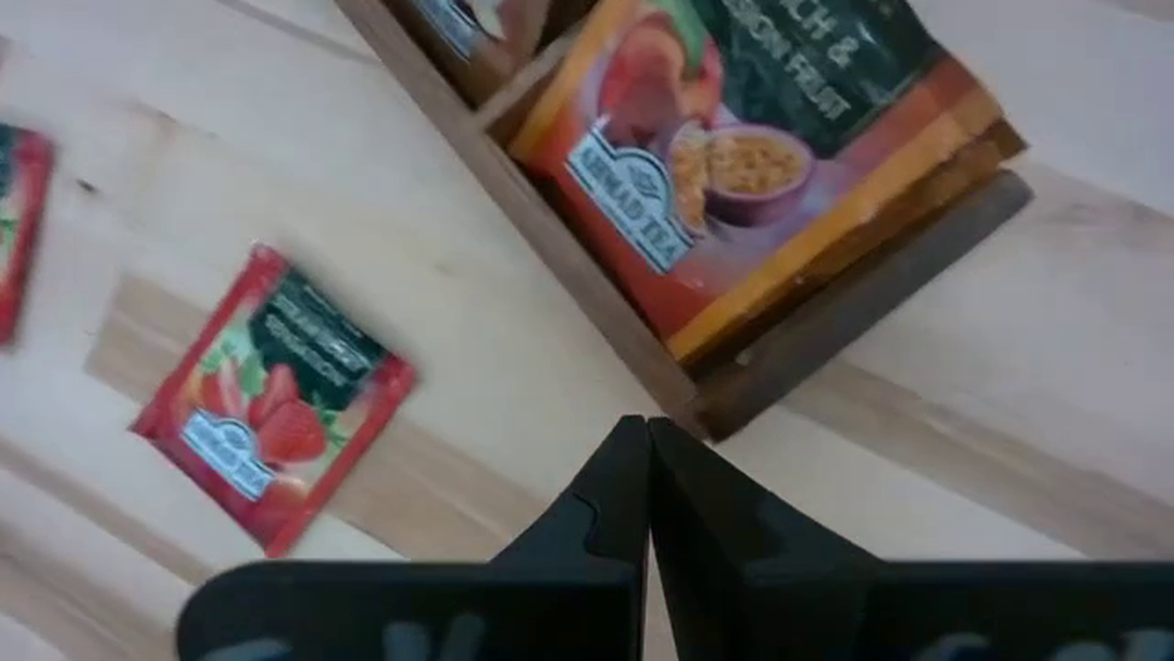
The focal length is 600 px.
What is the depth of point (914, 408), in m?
0.157
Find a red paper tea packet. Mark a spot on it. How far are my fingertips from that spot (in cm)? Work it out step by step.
Where the fingertips would meet: at (643, 438), depth: about 10.9 cm
Red paper tea packet: at (266, 414), depth: about 17.7 cm
Ahead = object depth - fingertip depth = 17.7 - 10.9 = 6.8 cm
Right of the fingertips: about -10.6 cm
Down from the fingertips: about 0.5 cm
Straight-line distance = sqrt(ahead^2 + right^2 + down^2) = sqrt(6.8^2 + (-10.6)^2 + 0.5^2) = 12.6 cm
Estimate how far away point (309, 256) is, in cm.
18.2
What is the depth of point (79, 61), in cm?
19.4
